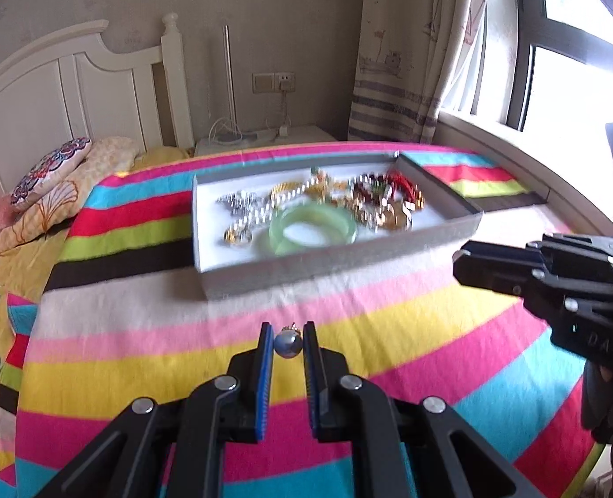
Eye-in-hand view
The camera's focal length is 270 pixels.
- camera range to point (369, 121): 83 cm.
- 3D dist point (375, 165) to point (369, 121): 57 cm.
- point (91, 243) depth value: 24 cm.
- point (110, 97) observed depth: 71 cm.
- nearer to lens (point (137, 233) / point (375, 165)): Point (137, 233).
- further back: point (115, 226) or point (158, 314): Point (115, 226).
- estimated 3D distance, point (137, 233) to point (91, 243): 6 cm.
